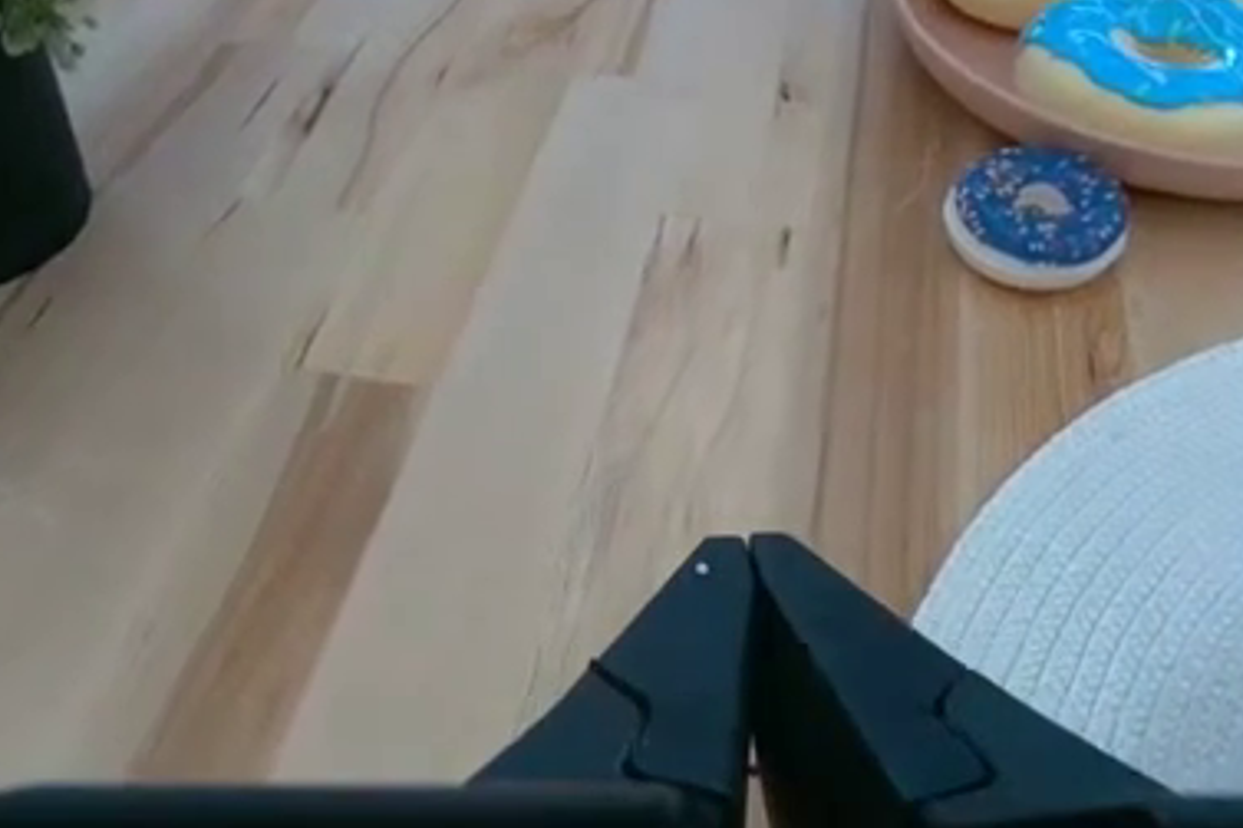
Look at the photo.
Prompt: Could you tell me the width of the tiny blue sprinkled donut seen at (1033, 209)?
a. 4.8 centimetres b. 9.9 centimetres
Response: a

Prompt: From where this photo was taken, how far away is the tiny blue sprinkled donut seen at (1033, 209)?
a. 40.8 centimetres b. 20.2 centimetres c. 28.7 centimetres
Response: c

